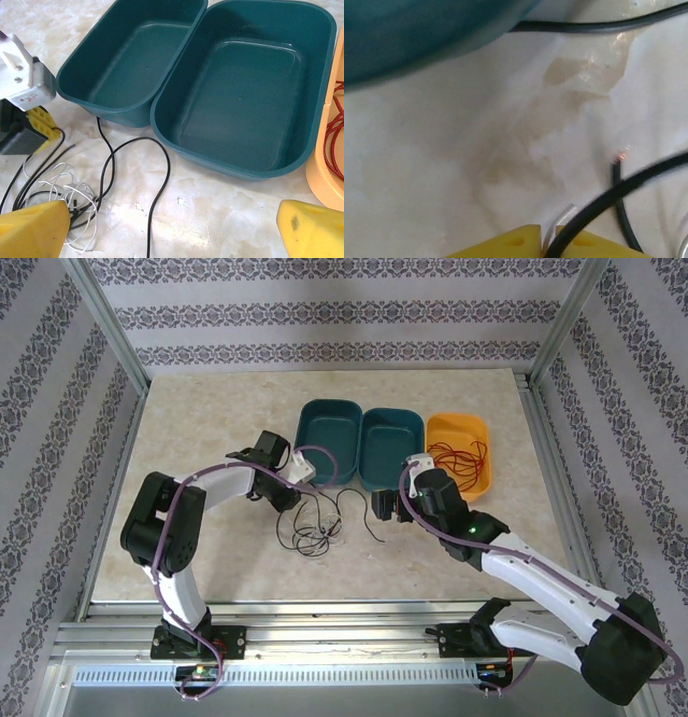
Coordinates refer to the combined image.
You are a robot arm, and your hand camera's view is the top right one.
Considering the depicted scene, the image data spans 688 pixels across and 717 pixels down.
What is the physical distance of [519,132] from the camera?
10.0cm

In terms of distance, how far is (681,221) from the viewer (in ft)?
0.33

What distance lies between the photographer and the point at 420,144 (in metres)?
0.10

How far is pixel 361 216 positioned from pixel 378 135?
2.6 centimetres

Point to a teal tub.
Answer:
[412, 14]

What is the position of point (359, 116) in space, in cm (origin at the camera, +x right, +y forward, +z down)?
(-4.7, 10.2, -0.4)

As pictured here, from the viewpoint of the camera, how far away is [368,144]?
10.3cm

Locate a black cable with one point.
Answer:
(658,168)

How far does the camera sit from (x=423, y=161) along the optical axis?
0.10m

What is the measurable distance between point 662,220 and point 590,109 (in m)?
0.04

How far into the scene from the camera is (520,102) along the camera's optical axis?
0.326ft

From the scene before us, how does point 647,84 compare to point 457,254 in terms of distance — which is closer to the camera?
point 457,254

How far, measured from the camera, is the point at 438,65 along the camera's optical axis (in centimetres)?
10.0

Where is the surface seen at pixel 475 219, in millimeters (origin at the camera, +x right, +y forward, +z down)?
(-12, 103, 28)

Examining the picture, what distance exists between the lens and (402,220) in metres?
0.10
